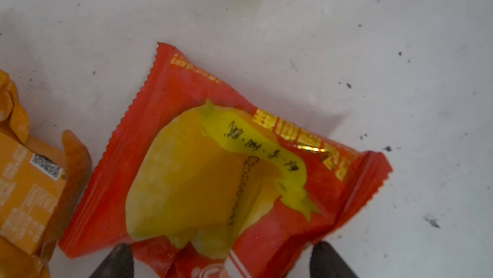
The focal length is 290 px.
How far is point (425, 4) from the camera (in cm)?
13.4
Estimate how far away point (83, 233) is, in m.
0.110
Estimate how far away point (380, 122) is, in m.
0.126
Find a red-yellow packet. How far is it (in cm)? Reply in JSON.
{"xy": [175, 203], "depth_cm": 9.7}
